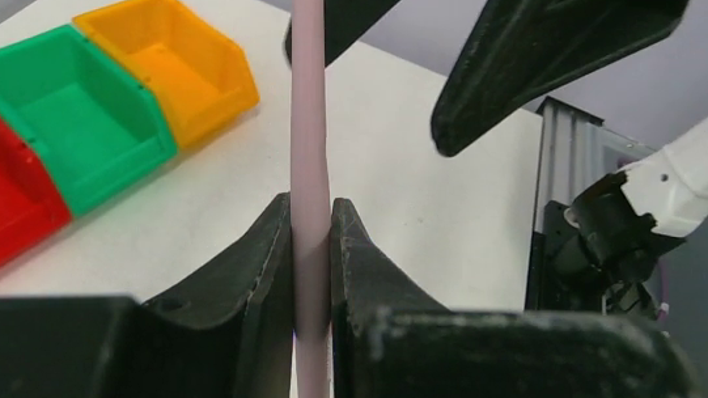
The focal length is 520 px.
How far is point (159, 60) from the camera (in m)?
0.644
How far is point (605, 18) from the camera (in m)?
0.138
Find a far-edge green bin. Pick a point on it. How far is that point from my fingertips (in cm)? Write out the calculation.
Where the fingertips would meet: at (313, 207), depth ≈ 14.9 cm
Far-edge green bin: at (93, 123), depth ≈ 56.4 cm
Ahead = object depth - fingertip depth = 56.4 - 14.9 = 41.5 cm
Right of the fingertips ≈ -25.7 cm
Down from the fingertips ≈ -4.4 cm
Straight-line distance = √(ahead² + right² + down²) = √(41.5² + (-25.7)² + (-4.4)²) = 49.0 cm
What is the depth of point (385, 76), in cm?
73.6
